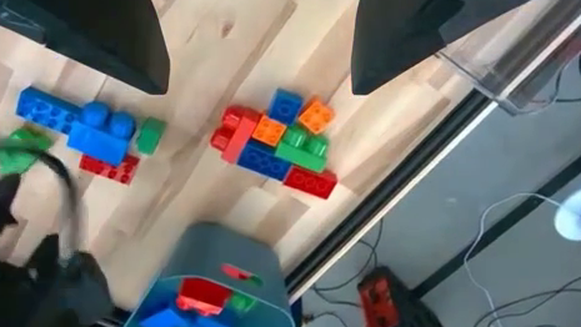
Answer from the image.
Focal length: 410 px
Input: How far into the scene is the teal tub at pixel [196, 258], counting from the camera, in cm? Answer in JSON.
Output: {"result_cm": 49.7}
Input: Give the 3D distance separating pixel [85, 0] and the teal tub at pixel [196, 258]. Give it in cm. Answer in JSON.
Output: {"result_cm": 45.8}
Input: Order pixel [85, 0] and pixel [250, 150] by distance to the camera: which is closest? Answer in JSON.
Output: {"result": "pixel [85, 0]"}
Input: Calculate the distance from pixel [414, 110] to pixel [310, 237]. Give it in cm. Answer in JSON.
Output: {"result_cm": 23.6}
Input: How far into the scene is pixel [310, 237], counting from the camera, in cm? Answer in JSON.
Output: {"result_cm": 59.7}
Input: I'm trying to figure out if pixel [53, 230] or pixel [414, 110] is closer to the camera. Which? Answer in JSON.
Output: {"result": "pixel [414, 110]"}
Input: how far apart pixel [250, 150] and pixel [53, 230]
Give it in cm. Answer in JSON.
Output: {"result_cm": 31.9}
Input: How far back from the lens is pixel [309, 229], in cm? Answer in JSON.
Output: {"result_cm": 58.8}
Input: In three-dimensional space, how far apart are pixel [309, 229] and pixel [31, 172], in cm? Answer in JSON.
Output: {"result_cm": 37.8}
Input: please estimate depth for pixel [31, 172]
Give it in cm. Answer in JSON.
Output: {"result_cm": 52.8}
